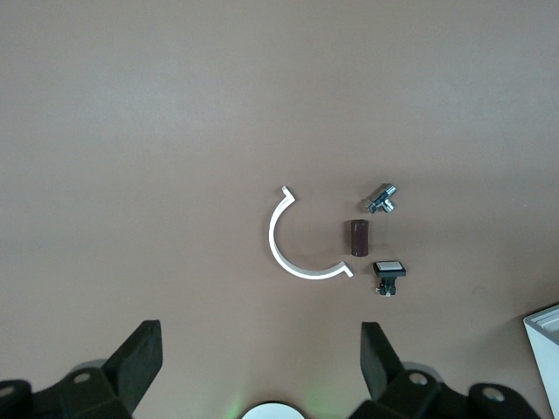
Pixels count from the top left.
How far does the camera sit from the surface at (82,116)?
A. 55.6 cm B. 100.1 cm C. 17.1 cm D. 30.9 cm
A
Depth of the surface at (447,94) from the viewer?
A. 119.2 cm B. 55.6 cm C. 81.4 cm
B
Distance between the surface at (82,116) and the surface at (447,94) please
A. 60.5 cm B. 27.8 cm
A
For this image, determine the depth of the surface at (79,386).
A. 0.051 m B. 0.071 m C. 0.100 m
C
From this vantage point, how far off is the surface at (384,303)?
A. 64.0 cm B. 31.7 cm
A
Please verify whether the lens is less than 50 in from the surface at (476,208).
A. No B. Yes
B
